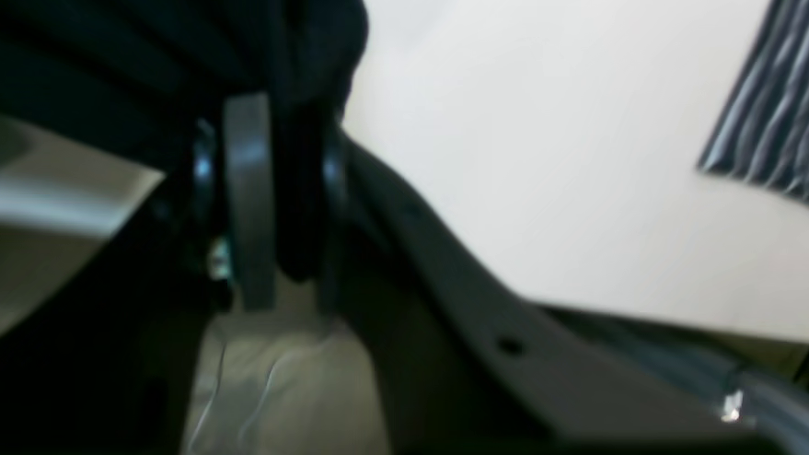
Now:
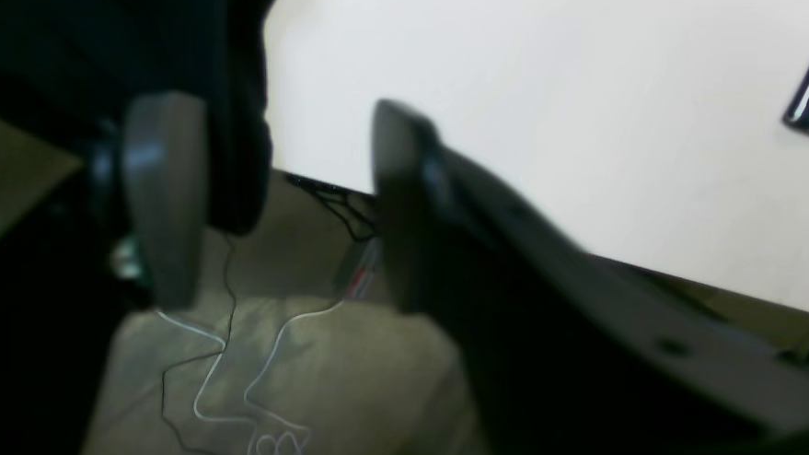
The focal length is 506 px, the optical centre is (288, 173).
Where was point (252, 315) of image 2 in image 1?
[242, 355]
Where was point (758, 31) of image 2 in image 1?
[664, 93]
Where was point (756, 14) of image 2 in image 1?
[659, 79]
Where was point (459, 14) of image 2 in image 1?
[375, 109]
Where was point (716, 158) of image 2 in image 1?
[641, 206]
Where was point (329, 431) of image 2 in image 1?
out of view
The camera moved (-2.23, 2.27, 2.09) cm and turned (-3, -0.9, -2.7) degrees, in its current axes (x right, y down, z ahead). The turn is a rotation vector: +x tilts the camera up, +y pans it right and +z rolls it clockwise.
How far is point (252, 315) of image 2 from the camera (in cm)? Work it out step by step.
In image 1: (242, 355)
Lens distortion: small
With the camera's turn undone = (242, 355) rotated by (3, 0.9, 2.7) degrees = (243, 323)
Parallax in x = 243 - 252 = -9 px, too small to triangulate
Estimated depth ≈ 114.2 cm
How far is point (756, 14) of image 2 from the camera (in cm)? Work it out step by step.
In image 1: (659, 79)
Lens distortion: too large to triangulate
Estimated depth ≈ 24.3 cm
